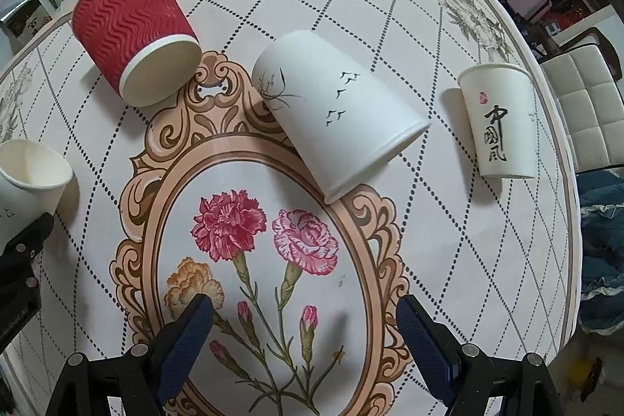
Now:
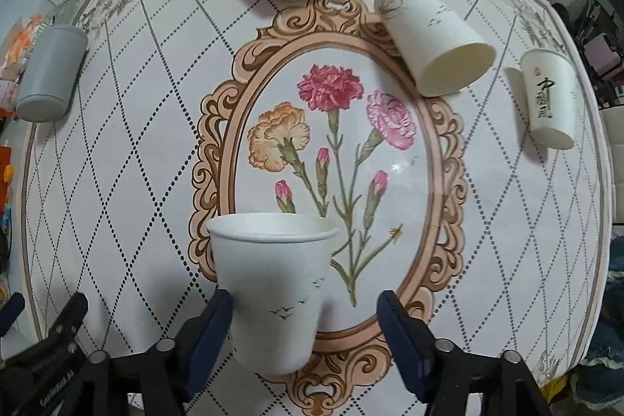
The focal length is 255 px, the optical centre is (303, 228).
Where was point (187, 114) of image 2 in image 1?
[103, 286]
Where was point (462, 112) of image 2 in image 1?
[392, 192]
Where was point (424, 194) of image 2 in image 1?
[360, 309]
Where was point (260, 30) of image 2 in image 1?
[134, 160]
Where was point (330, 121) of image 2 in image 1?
[239, 270]
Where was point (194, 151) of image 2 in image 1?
[125, 323]
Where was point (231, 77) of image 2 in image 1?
[125, 236]
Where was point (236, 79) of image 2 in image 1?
[130, 238]
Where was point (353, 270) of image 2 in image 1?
[307, 393]
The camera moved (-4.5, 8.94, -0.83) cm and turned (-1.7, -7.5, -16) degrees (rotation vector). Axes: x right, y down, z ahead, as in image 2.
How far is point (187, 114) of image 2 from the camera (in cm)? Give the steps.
Same point in image 1: (103, 286)
Lens distortion: too large to triangulate
Estimated depth ≈ 17.4 cm
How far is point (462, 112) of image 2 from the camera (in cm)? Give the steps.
Same point in image 1: (392, 192)
Lens distortion: too large to triangulate
Estimated depth ≈ 16.8 cm
